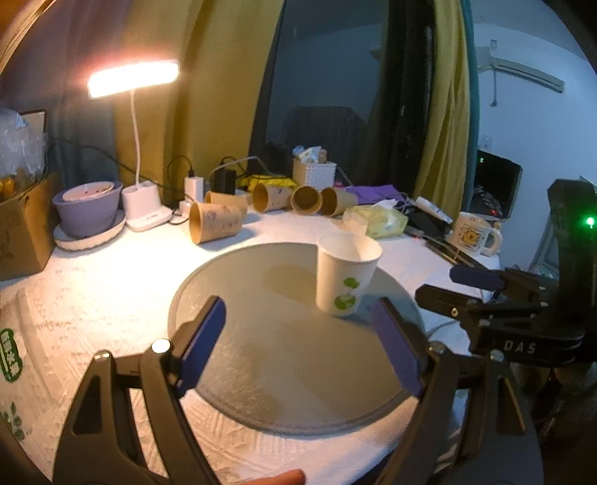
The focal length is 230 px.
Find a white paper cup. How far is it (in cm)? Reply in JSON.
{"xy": [334, 283], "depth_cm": 23.1}
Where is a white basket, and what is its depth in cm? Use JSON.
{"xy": [320, 175], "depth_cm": 61.2}
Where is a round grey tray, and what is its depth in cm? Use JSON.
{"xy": [287, 368], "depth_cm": 18.8}
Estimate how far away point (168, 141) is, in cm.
42.0
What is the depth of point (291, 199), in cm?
54.3
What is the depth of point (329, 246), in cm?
26.3
